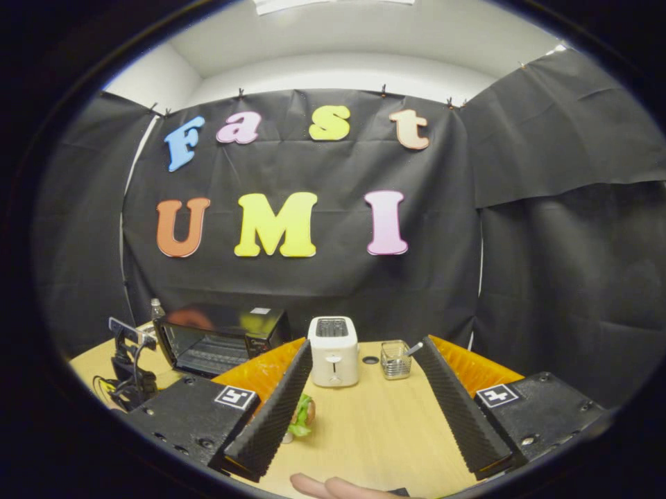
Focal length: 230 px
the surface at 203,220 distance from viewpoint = 35.6 in
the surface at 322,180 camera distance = 36.4 in
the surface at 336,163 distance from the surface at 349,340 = 31.8 in
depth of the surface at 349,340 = 19.5 in
